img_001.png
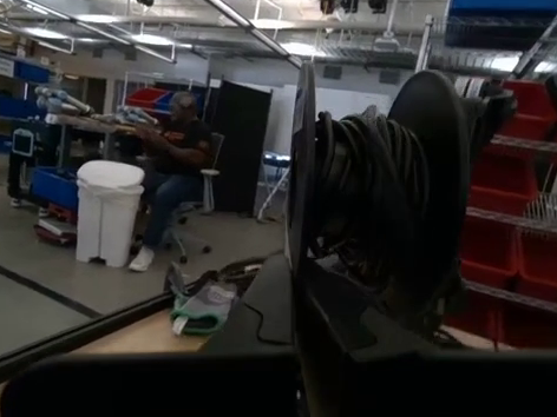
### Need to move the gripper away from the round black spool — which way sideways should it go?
Left

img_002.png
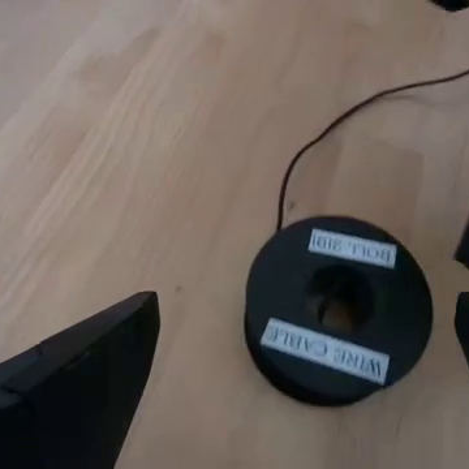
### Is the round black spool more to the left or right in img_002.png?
Right

